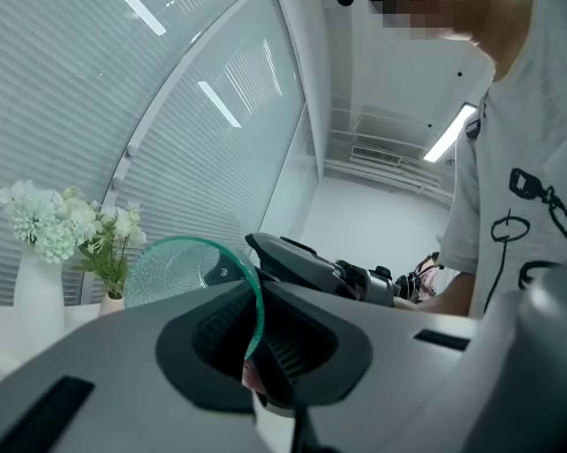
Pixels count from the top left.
1. the depth at the spot at (x=229, y=143)? A rough figure will do.
71 centimetres.
2. the depth at the spot at (x=256, y=302)? A rough figure will do.
10 centimetres.
3. the depth at the spot at (x=361, y=103)? A rough figure will do.
223 centimetres.
